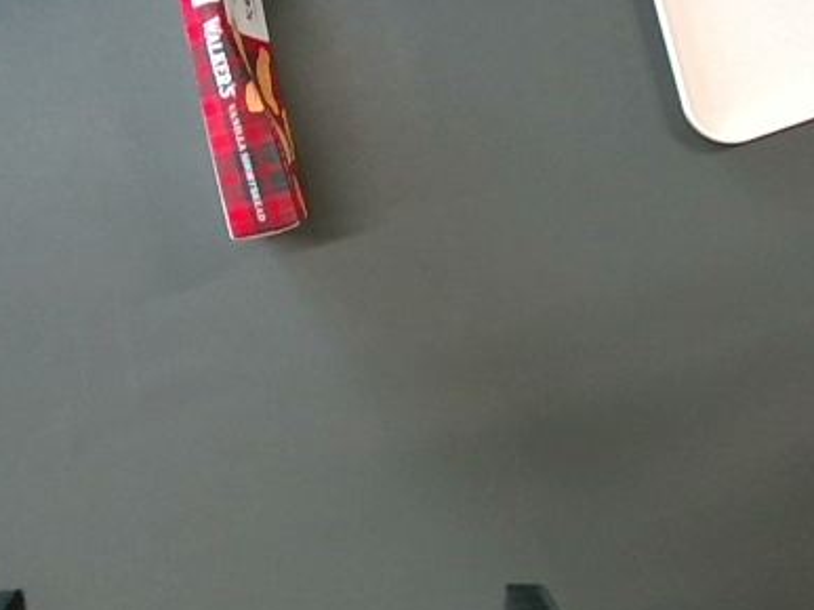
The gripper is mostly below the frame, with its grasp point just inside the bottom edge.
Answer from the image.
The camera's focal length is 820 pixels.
- From the jaws, how far left or right is the red cookie box at (230, 49)? No need to be exact.
- 4 cm to the left
- wrist camera vertical offset from the gripper's centerline to the red cookie box at (230, 49)
No need to be exact.
- 16 cm up
